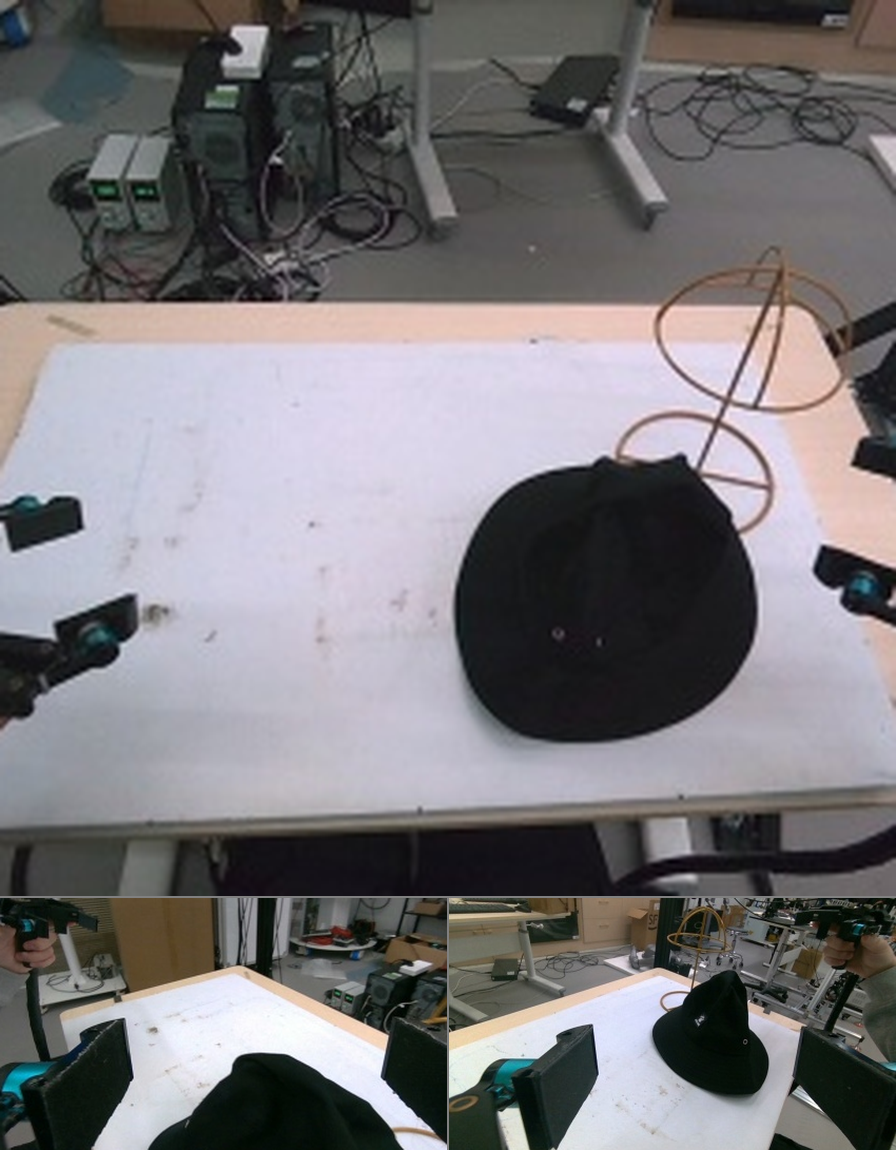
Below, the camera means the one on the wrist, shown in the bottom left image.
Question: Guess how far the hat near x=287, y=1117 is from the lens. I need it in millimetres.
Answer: Estimated at 245mm.

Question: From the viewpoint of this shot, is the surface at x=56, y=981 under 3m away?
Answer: Yes.

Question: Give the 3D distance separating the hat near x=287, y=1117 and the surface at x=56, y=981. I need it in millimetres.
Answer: roughly 2587mm

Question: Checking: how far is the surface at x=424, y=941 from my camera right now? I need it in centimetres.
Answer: Its depth is about 251.7cm.

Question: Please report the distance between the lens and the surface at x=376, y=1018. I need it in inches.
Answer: I'd estimate 66.8in.

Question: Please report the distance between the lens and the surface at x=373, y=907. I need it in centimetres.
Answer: I'd say 322.2cm.

